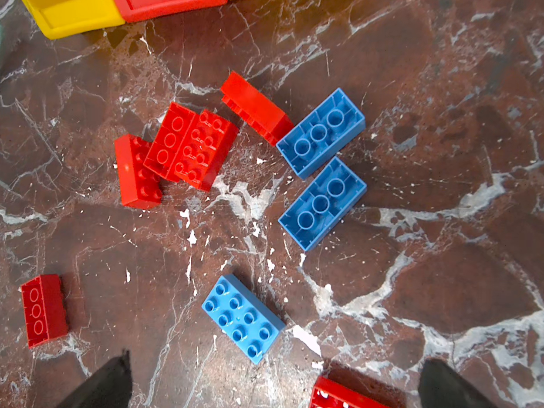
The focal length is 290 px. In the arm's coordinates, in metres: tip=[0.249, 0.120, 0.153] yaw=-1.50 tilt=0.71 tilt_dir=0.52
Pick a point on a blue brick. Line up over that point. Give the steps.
Blue brick: pixel (335, 122)
Where the gripper would land: (337, 302)
Offset right in the picture ≈ 0.003 m
Offset up in the picture ≈ 0.133 m
Picture right, in the arm's axes = (cos(yaw), sin(yaw)) = (cos(-1.50), sin(-1.50)) = (0.071, -0.997)
Picture up, in the arm's axes = (-sin(yaw), cos(yaw)) = (0.997, 0.071)
Move = offset right · picture right + offset up · picture up = 0.003 · (0.071, -0.997) + 0.133 · (0.997, 0.071) = (0.133, 0.006) m
Goal = tip + move = (0.249, 0.120) + (0.133, 0.006) = (0.382, 0.126) m
Length of the move = √(0.133² + 0.006²) = 0.133 m
Lined up to begin with (within 0.02 m)? 0.133 ≥ 0.02, so no
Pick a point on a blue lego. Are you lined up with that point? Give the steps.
Blue lego: pixel (335, 189)
Where the gripper would land: (337, 302)
Offset right in the picture ≈ 0.003 m
Offset up in the picture ≈ 0.081 m
Picture right, in the arm's axes = (cos(yaw), sin(yaw)) = (cos(-1.50), sin(-1.50)) = (0.071, -0.997)
Picture up, in the arm's axes = (-sin(yaw), cos(yaw)) = (0.997, 0.071)
Move = offset right · picture right + offset up · picture up = 0.003 · (0.071, -0.997) + 0.081 · (0.997, 0.071) = (0.081, 0.003) m
Goal = tip + move = (0.249, 0.120) + (0.081, 0.003) = (0.330, 0.123) m
Length of the move = √(0.081² + 0.003²) = 0.081 m
Lined up (within 0.02 m)? 0.081 ≥ 0.02, so no
